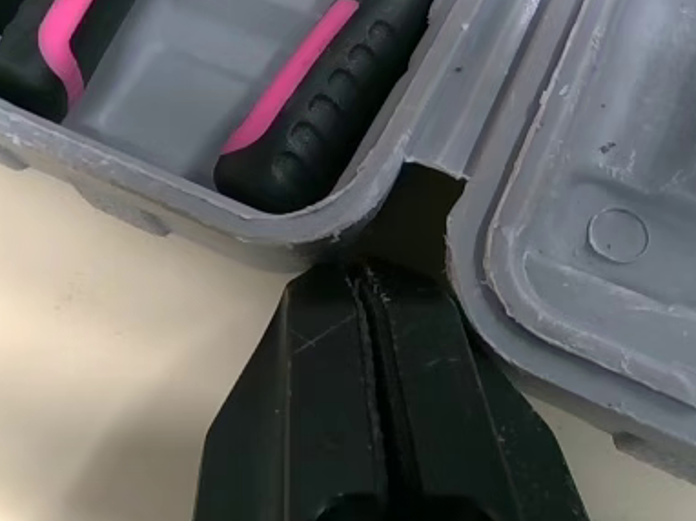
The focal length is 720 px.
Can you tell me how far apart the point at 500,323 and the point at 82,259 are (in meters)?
0.060

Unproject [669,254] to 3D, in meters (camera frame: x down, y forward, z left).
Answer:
(-0.001, 0.089, -0.039)

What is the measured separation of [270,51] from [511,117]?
1.56 inches

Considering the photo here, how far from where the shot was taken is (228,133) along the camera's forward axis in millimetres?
100

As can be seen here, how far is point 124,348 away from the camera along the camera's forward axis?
9.8 centimetres

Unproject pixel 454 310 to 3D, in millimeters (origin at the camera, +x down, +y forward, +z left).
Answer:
(5, 78, -11)

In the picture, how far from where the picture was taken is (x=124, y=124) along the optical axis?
10.2cm

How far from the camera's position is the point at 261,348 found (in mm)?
74

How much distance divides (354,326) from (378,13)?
0.045 m

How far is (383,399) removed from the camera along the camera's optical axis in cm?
6.7

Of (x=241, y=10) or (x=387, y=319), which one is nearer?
(x=387, y=319)

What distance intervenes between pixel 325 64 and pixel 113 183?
0.101ft

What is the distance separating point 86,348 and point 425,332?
0.168 feet

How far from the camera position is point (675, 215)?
9.0 cm

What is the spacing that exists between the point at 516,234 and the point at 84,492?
6.5 centimetres

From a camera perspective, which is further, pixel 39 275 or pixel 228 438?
pixel 39 275

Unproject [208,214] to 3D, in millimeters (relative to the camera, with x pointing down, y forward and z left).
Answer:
(-5, 80, 16)

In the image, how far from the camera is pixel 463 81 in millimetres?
83

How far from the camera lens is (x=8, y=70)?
0.089 m

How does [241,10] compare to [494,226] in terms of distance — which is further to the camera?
[241,10]

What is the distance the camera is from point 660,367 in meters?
0.073
